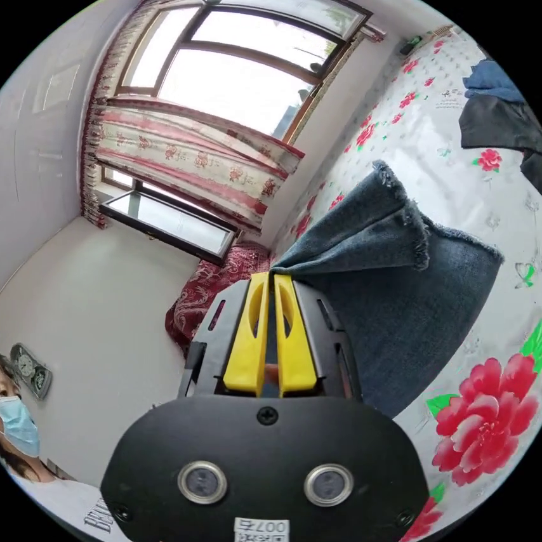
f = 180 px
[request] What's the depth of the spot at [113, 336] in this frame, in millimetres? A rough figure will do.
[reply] Approximately 1104 millimeters.
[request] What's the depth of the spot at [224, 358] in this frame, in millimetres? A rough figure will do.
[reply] Approximately 66 millimeters.
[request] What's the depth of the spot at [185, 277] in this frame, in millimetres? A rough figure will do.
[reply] Approximately 1903 millimeters.
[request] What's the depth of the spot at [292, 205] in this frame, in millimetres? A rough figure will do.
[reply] Approximately 1664 millimeters.
